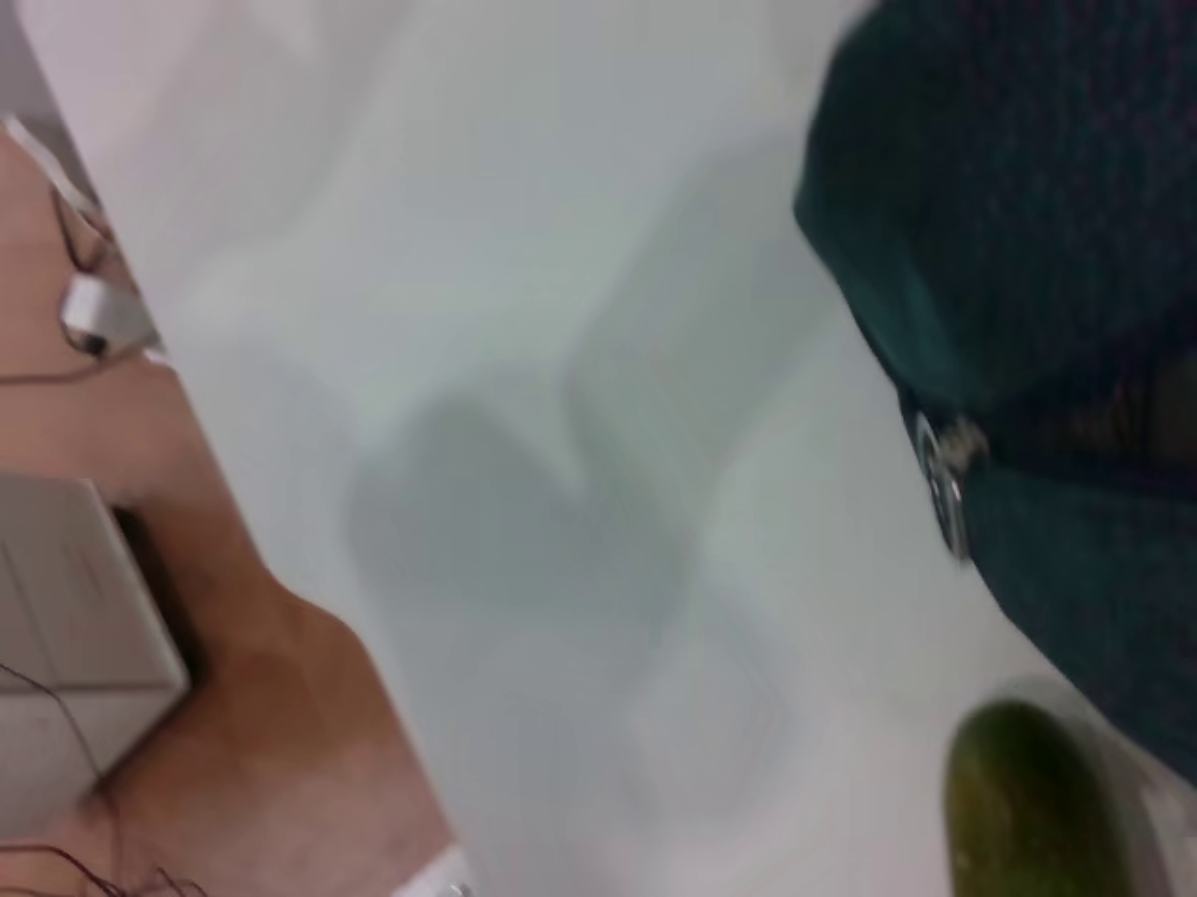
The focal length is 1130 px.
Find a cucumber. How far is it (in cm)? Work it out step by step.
Pixel: (1033, 832)
Endpoints: (945, 798), (1102, 798)
Apparent size = 1102 - 945 = 157 px
Actual size ~ 4.3 cm
Depth = focal length * actual size / apparent size = 1130 * 4.3 / 157 = 30.9 cm
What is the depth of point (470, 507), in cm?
41.5
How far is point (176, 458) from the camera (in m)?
1.78
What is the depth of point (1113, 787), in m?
0.32
